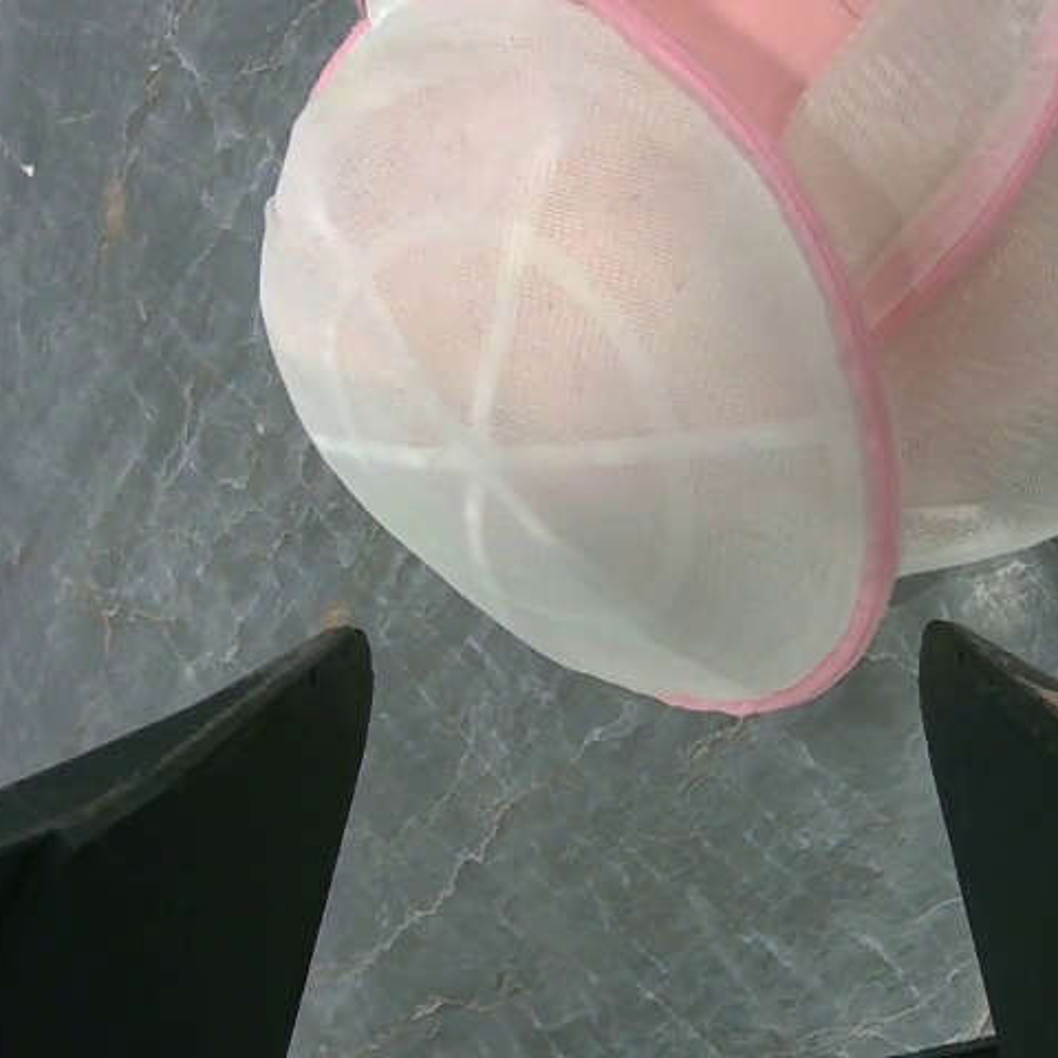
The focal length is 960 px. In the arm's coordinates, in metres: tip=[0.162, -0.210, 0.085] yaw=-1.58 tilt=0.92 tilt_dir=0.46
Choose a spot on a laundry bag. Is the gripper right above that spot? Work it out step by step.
Laundry bag: pixel (770, 287)
Going straight down, the gripper lands at: (732, 617)
Offset right in the image ≈ 0.018 m
Offset up in the image ≈ 0.055 m
Image right, in the arm's axes = (cos(yaw), sin(yaw)) = (cos(-1.58), sin(-1.58)) = (-0.009, -1.000)
Image up, in the arm's axes = (-sin(yaw), cos(yaw)) = (1.000, -0.009)
Move = offset right * image right + offset up * image up = 0.018 * (-0.009, -1.000) + 0.055 * (1.000, -0.009) = (0.055, -0.018) m
Target = tip + move = (0.162, -0.210) + (0.055, -0.018) = (0.217, -0.228) m
Distance to move = sqrt(0.055^2 + (-0.018)^2) = 0.058 m
Lined up (within 0.02 m)? 0.058 >= 0.02, so no
